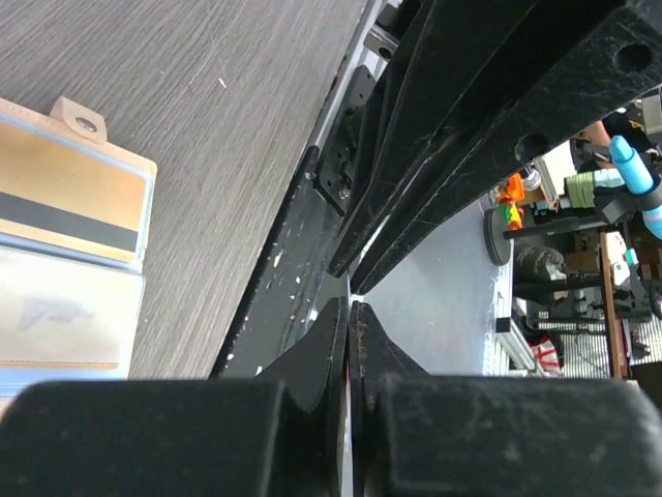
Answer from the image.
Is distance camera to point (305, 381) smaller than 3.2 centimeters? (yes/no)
No.
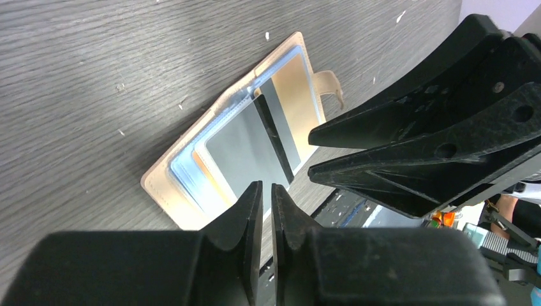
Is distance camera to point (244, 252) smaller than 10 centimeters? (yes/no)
Yes.
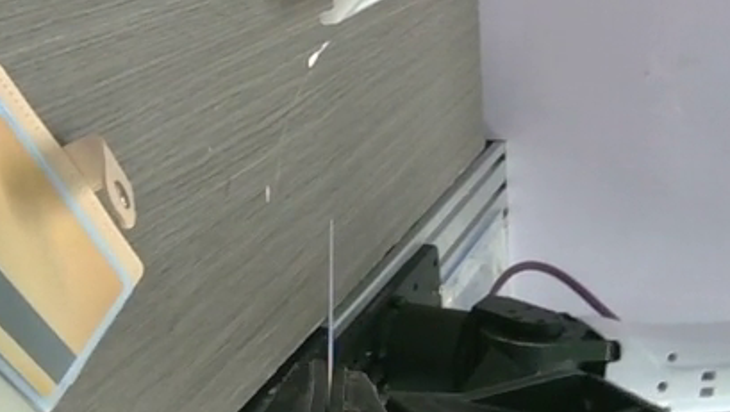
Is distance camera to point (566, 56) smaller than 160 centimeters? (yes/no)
Yes.
